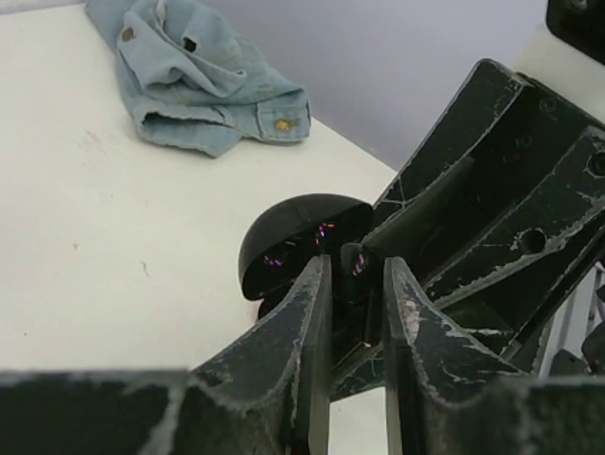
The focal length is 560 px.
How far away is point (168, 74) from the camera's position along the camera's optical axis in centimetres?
62.5

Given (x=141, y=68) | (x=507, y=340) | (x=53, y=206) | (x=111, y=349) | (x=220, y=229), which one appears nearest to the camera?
(x=507, y=340)

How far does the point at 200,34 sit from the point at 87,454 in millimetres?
656

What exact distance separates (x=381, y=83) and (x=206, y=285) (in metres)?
0.414

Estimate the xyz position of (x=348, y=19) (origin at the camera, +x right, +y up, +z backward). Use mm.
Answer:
(63, 287, -748)

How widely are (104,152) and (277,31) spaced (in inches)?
14.09

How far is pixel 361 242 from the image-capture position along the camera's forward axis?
17.6cm

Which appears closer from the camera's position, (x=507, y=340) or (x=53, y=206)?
(x=507, y=340)

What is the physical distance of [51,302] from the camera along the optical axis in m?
0.442

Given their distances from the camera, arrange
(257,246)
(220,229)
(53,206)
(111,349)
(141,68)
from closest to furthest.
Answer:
(257,246), (111,349), (53,206), (220,229), (141,68)

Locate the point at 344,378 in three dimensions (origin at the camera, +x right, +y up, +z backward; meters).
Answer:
(0.013, -0.045, -0.167)

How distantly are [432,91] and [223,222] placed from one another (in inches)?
13.88

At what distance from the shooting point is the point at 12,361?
40.0 cm

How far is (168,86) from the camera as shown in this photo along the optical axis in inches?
25.40

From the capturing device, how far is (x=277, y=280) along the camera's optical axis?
15.9 cm

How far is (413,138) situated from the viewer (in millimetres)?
778

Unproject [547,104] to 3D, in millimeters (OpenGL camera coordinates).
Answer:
(86, 43, -185)

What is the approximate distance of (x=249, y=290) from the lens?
0.155m

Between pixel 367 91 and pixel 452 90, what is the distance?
12.6 centimetres

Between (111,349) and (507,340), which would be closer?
(507,340)

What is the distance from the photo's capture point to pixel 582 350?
43.1cm

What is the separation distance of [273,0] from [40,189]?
1.470 ft

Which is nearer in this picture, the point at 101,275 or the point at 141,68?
the point at 101,275
